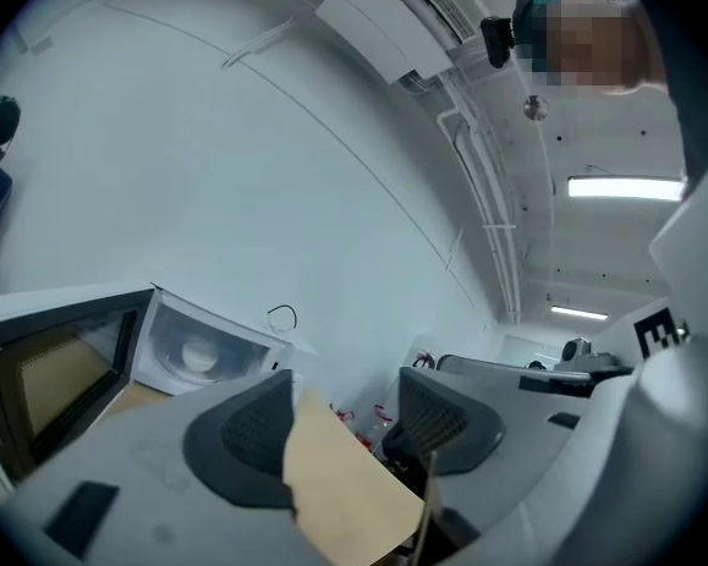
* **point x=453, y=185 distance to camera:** 1.9 metres
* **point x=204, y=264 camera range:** 0.7 metres
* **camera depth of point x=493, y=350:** 3.7 metres
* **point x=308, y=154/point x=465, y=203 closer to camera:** point x=308, y=154
